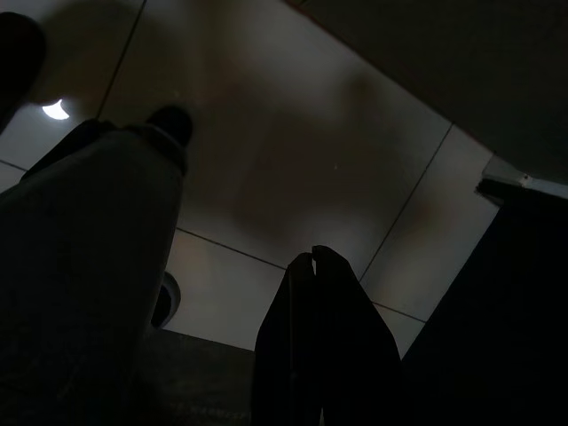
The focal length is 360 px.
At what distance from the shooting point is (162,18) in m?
0.501

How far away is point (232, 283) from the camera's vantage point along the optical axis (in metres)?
0.656

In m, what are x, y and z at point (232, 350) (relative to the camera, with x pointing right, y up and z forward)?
(-0.099, -0.283, 0.694)

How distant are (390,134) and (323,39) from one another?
20.2 centimetres

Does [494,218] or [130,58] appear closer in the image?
[130,58]

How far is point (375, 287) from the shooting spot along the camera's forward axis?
0.745 meters

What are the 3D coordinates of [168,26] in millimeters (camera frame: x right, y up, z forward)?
(-163, 251, 506)

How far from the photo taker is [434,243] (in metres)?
0.750

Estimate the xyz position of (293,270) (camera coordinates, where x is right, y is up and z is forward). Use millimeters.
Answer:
(2, -17, 94)

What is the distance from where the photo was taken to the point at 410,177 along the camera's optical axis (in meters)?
0.681

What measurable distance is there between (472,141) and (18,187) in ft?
2.417

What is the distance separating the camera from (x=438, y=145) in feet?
2.210

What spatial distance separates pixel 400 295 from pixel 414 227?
0.511 feet

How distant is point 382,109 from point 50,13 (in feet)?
1.662

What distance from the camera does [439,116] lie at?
0.648m

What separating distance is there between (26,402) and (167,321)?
0.570 meters

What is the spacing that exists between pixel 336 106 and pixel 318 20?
135 millimetres

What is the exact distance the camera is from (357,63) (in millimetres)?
579

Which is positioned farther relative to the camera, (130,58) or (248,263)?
(248,263)

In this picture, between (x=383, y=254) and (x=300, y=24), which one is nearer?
(x=300, y=24)

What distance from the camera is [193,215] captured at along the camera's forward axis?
0.599 meters
